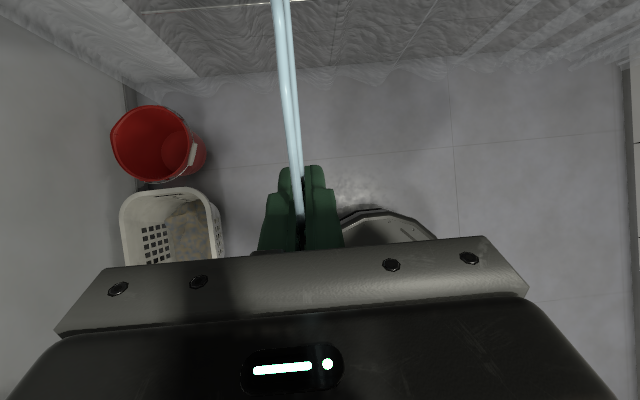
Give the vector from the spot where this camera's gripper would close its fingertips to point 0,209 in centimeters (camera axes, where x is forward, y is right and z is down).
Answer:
(50.0, -77.0, 3.5)

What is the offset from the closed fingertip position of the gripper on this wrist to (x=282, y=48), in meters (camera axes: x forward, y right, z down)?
(-0.078, -0.001, -0.036)

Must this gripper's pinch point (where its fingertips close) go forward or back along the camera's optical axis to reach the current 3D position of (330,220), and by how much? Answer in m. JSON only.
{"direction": "back", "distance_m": 0.053}

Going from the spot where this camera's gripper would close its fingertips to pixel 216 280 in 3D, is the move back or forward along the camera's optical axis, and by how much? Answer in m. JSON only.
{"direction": "back", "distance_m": 0.093}

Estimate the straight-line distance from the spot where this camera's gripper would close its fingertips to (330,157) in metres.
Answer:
1.133

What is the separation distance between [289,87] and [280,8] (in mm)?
23

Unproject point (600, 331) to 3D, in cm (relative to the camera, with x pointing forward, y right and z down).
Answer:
(135.4, 139.9, 65.6)

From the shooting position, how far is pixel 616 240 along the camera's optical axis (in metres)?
1.338

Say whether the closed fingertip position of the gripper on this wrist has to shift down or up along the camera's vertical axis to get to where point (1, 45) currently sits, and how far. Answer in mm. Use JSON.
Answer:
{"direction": "up", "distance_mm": 388}

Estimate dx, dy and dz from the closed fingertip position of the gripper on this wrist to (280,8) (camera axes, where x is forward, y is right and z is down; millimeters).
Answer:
(-81, -2, -47)

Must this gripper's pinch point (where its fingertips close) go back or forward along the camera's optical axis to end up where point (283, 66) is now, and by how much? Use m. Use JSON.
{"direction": "back", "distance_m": 0.078}

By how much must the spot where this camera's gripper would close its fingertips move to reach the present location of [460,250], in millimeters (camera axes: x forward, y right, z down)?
(-89, 49, 25)

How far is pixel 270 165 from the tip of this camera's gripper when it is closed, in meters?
1.140

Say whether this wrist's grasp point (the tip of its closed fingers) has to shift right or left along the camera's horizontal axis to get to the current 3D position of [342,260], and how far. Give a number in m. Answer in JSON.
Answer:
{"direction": "right", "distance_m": 0.017}

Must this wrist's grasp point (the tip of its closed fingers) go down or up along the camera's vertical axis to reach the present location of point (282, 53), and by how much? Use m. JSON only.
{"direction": "up", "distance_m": 0.034}

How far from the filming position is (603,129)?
4.308ft

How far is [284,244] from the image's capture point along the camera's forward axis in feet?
0.326

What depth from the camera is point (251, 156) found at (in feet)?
4.158
